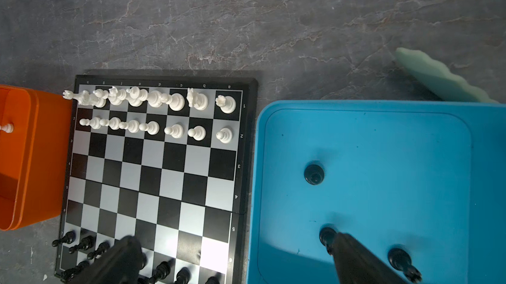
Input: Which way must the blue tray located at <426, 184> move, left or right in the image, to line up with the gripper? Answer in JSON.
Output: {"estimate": "left"}
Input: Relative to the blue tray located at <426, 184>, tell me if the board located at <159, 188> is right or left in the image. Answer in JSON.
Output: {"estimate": "left"}
